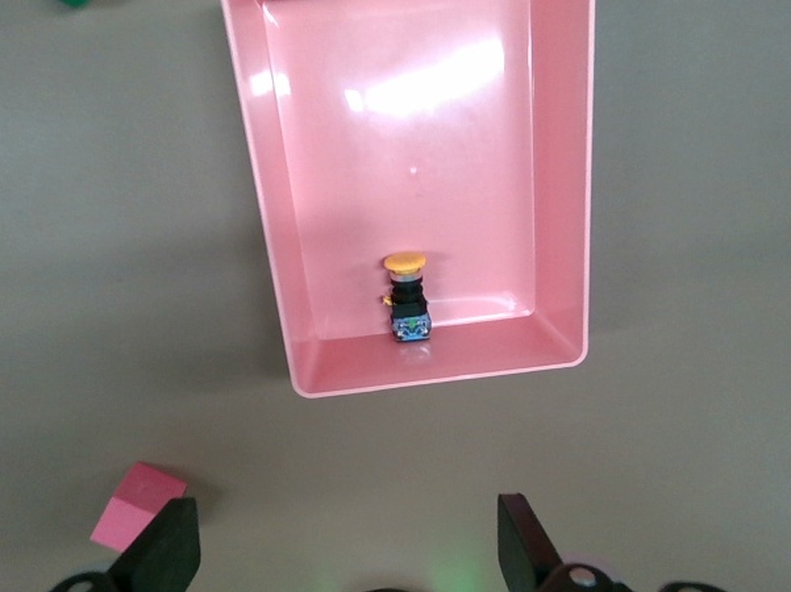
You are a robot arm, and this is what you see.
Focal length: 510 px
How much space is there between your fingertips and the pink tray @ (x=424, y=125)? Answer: 0.363m.
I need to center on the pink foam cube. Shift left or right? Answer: Left.
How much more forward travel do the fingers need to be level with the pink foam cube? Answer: 0.349m.
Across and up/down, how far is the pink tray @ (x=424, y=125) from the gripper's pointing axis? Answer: Right: 0.051m / up: 0.193m.
